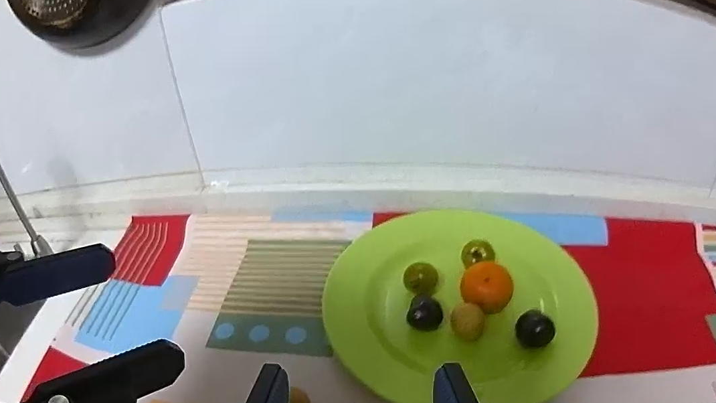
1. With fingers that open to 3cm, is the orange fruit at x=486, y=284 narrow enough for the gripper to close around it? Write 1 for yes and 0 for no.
0
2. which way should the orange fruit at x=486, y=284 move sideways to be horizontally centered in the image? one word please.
Left.
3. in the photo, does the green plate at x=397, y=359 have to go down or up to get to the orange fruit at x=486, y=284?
Up.
